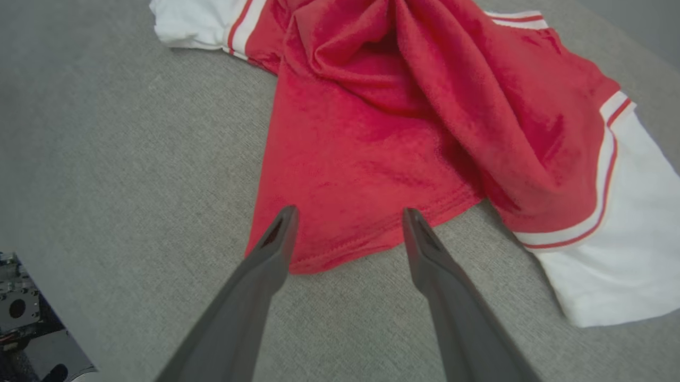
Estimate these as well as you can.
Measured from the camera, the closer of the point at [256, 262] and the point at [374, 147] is the point at [256, 262].
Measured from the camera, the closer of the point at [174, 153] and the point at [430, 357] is the point at [430, 357].
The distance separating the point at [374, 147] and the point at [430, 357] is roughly 0.119 metres.
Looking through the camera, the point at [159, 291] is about 0.154 metres away.
